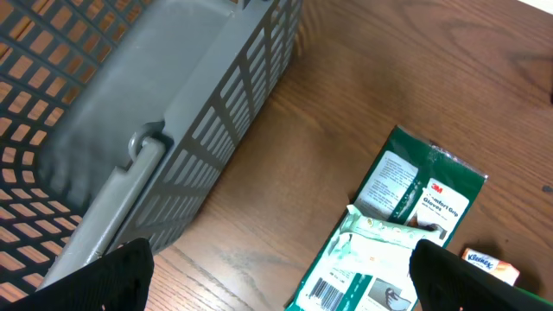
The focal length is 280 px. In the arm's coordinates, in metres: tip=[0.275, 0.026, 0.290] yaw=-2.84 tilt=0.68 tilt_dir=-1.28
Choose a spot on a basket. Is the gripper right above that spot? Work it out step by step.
Basket: at (173, 130)
Where the gripper would land: (276, 227)
Error right in the picture ≈ -0.050 m
Error up in the picture ≈ 0.053 m
Picture right, in the arm's axes = (cos(yaw), sin(yaw)) = (cos(-2.84), sin(-2.84)) = (-0.955, -0.297)
Picture up, in the arm's axes = (-sin(yaw), cos(yaw)) = (0.297, -0.955)
Move = error right × picture right + error up × picture up = -0.050 × (-0.955, -0.297) + 0.053 × (0.297, -0.955) = (0.063, -0.036) m
New position = tip + move = (0.275, 0.026) + (0.063, -0.036) = (0.338, -0.010) m
Distance to move = √(0.063² + (-0.036)²) = 0.073 m
Lined up (within 0.02 m)? 0.073 ≥ 0.02, so no
